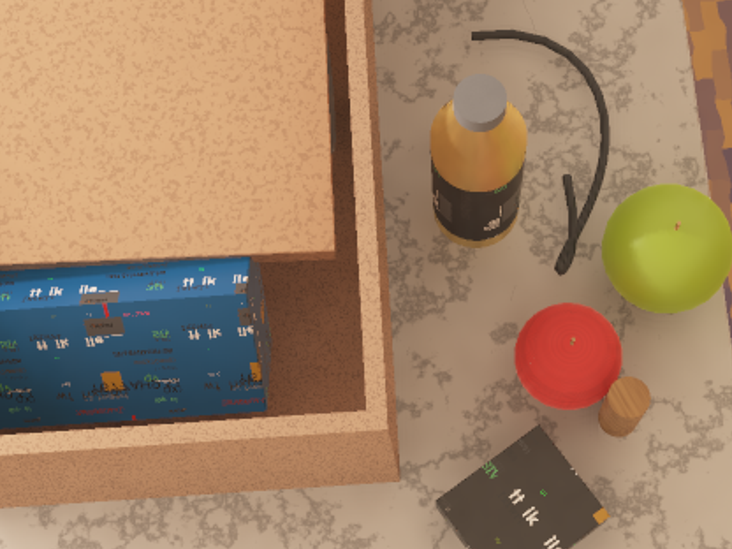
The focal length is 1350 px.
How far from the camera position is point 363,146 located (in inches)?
29.77

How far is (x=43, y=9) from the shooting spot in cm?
83.1

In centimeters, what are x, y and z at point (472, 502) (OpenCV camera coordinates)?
(6.6, 14.1, 83.2)

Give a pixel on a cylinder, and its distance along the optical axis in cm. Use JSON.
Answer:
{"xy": [623, 407], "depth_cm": 81.2}

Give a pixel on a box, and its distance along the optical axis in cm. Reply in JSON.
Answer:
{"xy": [124, 74], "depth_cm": 82.5}

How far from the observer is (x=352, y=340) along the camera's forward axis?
89.6cm

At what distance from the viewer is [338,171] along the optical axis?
93.3cm

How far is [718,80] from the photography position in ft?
5.97

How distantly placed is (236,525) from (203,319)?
5.91 inches

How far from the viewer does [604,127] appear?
927mm

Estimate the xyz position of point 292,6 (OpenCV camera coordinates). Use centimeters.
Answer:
(-4.5, -16.4, 83.4)

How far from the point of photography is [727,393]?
87.2 centimetres

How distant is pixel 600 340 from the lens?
828mm
